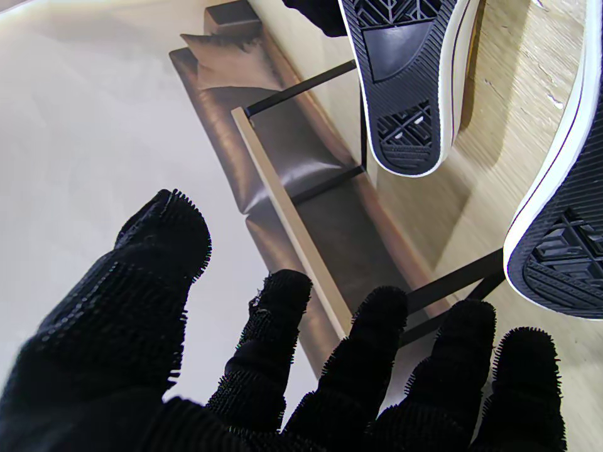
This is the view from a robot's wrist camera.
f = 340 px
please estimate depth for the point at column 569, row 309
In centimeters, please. 16.5 cm
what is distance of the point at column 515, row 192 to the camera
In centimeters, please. 25.5 cm
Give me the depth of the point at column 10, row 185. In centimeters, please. 61.4 cm
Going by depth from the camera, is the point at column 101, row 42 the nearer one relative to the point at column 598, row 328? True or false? false
